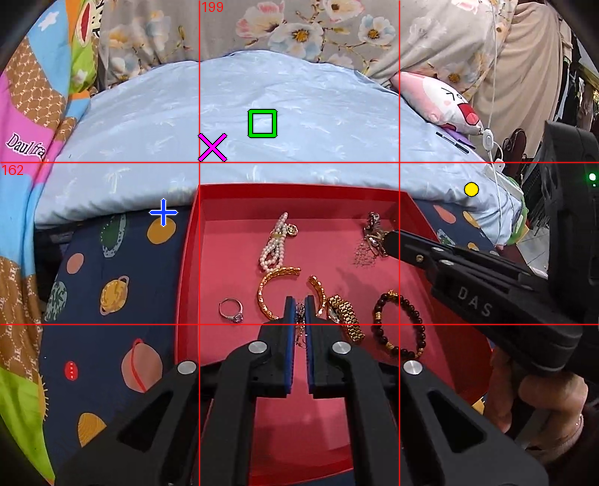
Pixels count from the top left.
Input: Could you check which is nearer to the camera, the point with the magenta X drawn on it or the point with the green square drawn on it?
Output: point with the magenta X drawn on it
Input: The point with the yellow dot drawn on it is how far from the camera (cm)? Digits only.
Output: 36.6
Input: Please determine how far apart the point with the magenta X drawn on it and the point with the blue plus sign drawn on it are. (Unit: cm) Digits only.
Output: 10.6
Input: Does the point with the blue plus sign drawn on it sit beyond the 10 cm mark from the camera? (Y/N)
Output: Y
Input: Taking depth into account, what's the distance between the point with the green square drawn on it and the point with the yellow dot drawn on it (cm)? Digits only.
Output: 42.0
